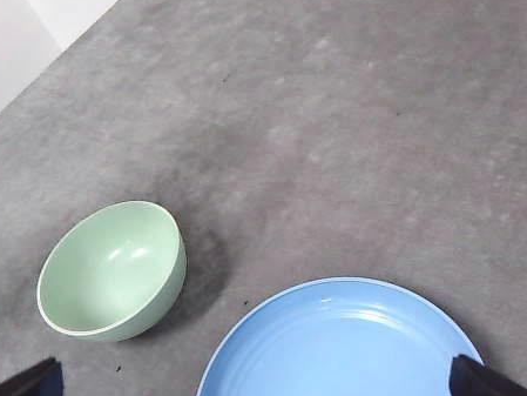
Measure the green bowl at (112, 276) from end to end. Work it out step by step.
Physical size ≈ 13.8 cm
Opposite edges: (38, 299), (184, 250)
Size in pixels = √((184 - 38)² + (299 - 250)²) = 154 px
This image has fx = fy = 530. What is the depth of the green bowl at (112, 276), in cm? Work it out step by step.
Depth = focal length · physical size / size in pixels = 530 · 13.8 / 154 = 47.5 cm
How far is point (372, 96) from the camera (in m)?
0.540
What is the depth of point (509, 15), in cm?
54.1
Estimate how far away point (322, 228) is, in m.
0.466
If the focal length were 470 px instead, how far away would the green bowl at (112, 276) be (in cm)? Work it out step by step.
Depth = focal length · physical size / size in pixels = 470 · 13.8 / 154 = 42.1 cm
